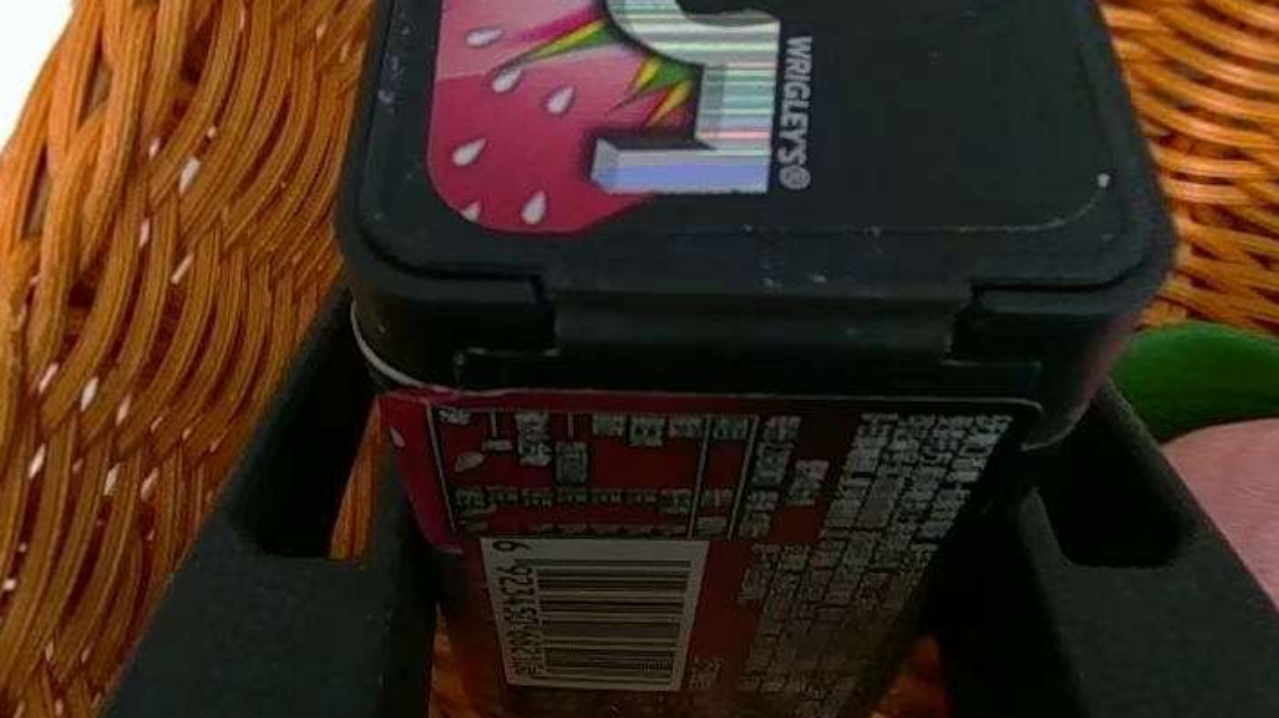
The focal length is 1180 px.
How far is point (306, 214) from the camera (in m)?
0.143
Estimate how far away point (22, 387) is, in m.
0.106
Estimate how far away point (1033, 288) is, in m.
0.070
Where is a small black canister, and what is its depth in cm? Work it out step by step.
Location: (757, 223)
Endpoints: (341, 247), (1170, 264)
Size in the image = sqrt((1170 - 341)**2 + (264 - 247)**2) = 829 px
Actual size ~ 5.1 cm
Depth = focal length * actual size / size in the image = 1180 * 5.1 / 829 = 7.3 cm
